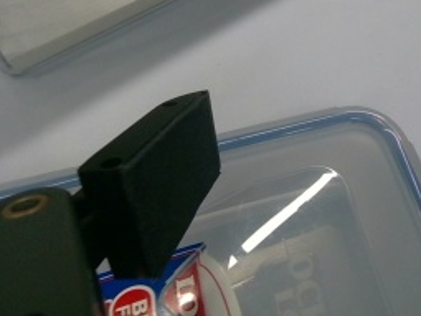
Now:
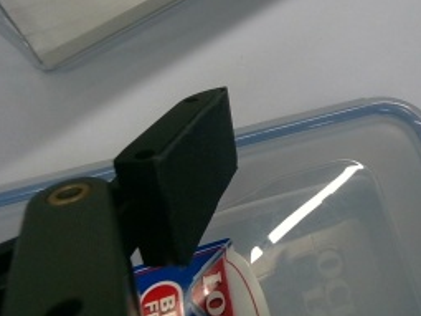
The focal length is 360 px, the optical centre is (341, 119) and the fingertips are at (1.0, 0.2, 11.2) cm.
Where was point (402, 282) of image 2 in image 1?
[371, 284]
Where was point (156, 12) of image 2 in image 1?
[131, 18]
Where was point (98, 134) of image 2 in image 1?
[68, 140]
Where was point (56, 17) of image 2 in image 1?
[27, 21]
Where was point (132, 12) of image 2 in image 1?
[107, 18]
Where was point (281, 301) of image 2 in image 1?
[253, 304]
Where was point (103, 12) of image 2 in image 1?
[76, 17]
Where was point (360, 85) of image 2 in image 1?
[333, 94]
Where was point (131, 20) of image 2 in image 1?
[106, 26]
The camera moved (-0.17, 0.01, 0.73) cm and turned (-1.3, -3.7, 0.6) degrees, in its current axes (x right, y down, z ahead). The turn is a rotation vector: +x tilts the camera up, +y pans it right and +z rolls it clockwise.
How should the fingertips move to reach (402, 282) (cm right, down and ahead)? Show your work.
Match in image 1: (371, 284)
Lens distortion: small
Without the rotation = (371, 284) rotated by (1.3, 3.7, -0.6) degrees = (396, 275)
Disparity in y = 275 - 282 = -7 px, too small to triangulate
Depth by eye ≈ 16.4 cm
Right of the camera = (x - centre x) × depth / focal length = (402 - 341) × 16.4 / 360 = 2.8 cm
Down from the camera = (y - centre y) × depth / focal length = (282 - 119) × 16.4 / 360 = 7.4 cm
Offset = (right, down, depth) - fingertips = (2.8, 7.4, 16.4) - (1.0, 0.2, 11.2) = (1.8, 7.2, 5.2) cm
Would closing now pinch that exact spot? no
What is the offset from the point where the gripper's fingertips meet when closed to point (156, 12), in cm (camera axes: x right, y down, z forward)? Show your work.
Match in image 1: (131, 18)
Lens distortion: small
Without the rotation = (131, 18) rotated by (1.3, 3.7, -0.6) degrees = (159, 15)
Disparity in x = 159 - 156 = 3 px, too small to triangulate
Depth by eye ≈ 22.8 cm
Right of the camera ≈ -11.9 cm
Down from the camera ≈ -6.8 cm
Offset = (right, down, depth) - fingertips = (-11.9, -6.8, 22.8) - (1.0, 0.2, 11.2) = (-12.9, -7.0, 11.6) cm
Would closing now pinch that exact spot? no
